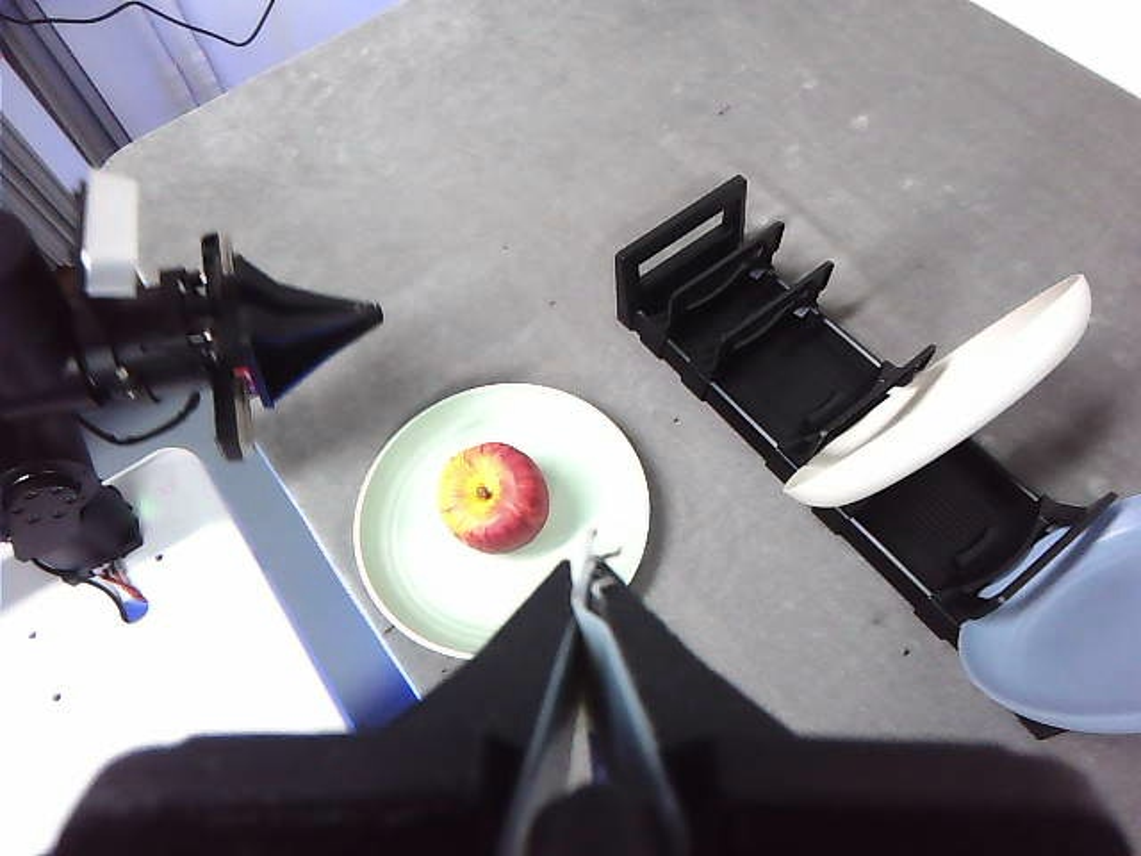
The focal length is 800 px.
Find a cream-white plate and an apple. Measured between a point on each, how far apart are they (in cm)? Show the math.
Cream-white plate: pixel (450, 592), depth ≈ 53.4 cm
Apple: pixel (492, 500), depth ≈ 50.0 cm
Offset across the image ≈ 7.2 cm
Depth offset = 53.4 - 50.0 = 3.4 cm
Total distance = √(offset across the image² + depth offset²) = √(7.2² + 3.4²) = 8.0 cm
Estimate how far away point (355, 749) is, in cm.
5.6
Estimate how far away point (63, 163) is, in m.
1.25
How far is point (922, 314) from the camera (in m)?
0.62
